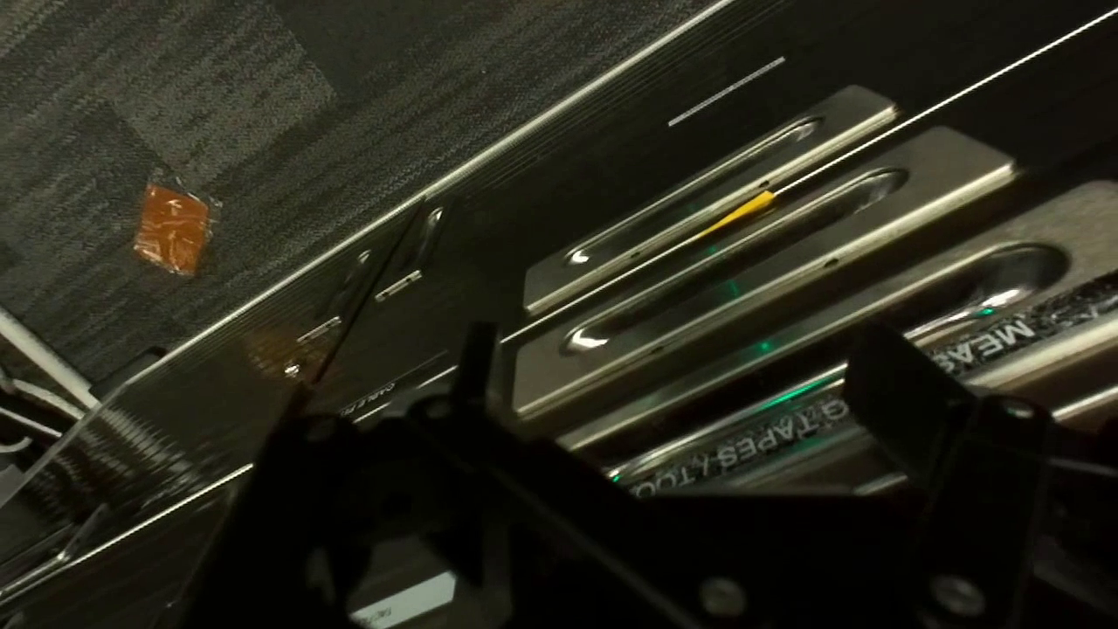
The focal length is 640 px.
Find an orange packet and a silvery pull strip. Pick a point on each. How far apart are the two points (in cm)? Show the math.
Orange packet: at (175, 228), depth ≈ 108.8 cm
Silvery pull strip: at (790, 397), depth ≈ 18.3 cm
Gap across the image ≈ 74.3 cm
Depth gap = 108.8 - 18.3 = 90.5 cm
Distance = √(gap across the image² + depth gap²) = √(74.3² + 90.5²) = 117.1 cm
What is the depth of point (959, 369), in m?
0.156
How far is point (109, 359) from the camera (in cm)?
121.8
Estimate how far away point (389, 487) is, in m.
0.111
